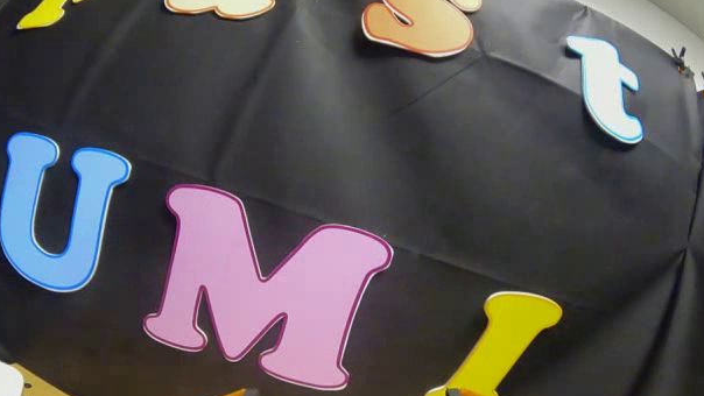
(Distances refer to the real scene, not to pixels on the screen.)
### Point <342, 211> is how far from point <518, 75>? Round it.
42 centimeters

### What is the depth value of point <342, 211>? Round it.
55 centimeters

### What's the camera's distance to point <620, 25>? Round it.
67 centimeters

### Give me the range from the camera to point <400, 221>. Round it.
56 centimeters

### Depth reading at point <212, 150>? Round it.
55 centimeters

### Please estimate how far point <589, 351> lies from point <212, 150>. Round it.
80 centimeters

